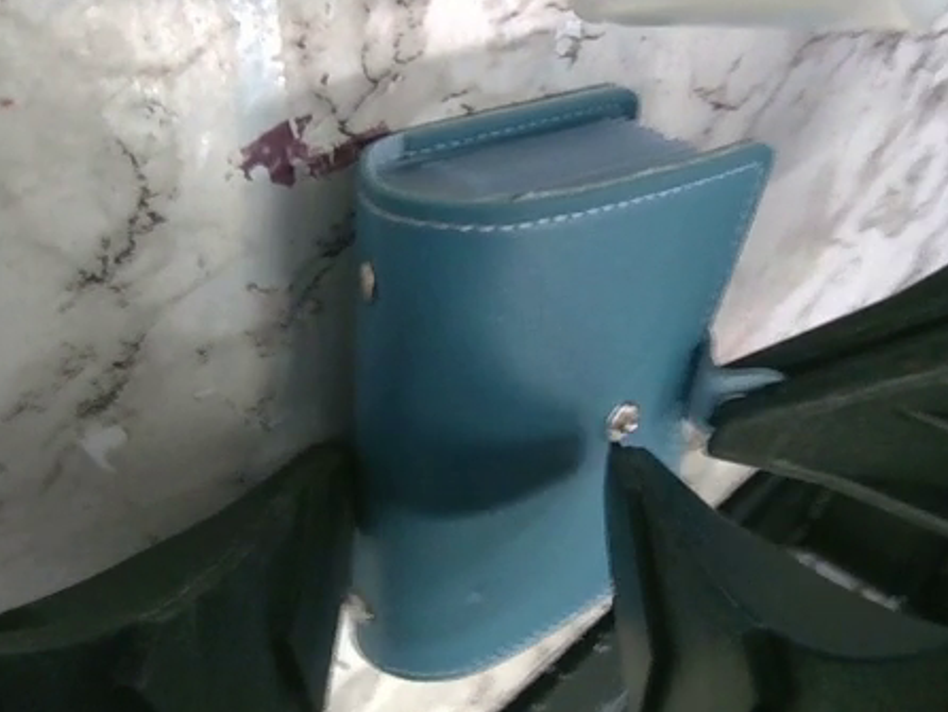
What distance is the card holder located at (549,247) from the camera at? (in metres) The depth is 0.121 metres.
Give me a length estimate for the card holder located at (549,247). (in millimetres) 109 millimetres or so.
